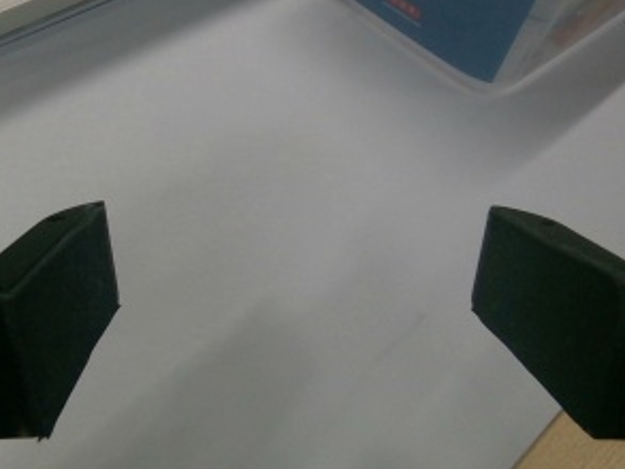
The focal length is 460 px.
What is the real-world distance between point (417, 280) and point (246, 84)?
11.1 centimetres

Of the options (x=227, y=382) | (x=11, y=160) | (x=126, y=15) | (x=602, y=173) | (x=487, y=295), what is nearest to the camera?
(x=487, y=295)

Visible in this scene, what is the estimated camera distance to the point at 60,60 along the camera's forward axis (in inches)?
7.81

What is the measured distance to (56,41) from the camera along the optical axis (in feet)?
0.671

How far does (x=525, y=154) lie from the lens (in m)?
0.196

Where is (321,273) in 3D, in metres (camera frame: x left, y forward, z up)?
(-0.002, 0.157, -0.013)

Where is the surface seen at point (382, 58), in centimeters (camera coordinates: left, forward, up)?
(-3.2, 21.8, 8.1)

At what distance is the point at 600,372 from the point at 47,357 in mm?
90

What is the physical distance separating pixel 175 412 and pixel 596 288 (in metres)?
0.107

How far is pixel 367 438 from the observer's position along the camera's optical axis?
0.132 meters

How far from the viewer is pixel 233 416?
0.130 meters

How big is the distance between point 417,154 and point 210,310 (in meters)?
0.102

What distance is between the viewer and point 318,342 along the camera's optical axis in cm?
14.5

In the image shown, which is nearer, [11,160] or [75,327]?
[75,327]

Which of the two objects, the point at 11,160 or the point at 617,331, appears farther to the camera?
the point at 11,160

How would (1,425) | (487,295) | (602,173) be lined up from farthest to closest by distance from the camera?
(602,173)
(487,295)
(1,425)

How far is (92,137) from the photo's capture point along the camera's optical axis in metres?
0.178

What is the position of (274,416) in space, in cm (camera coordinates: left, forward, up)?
(1.1, 13.2, -5.2)

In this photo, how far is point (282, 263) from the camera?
0.158 metres

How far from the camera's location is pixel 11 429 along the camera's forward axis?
0.228 ft

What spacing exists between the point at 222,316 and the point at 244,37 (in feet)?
0.457

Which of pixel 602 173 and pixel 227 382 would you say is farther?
pixel 602 173

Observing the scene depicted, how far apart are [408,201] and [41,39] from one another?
0.182 metres
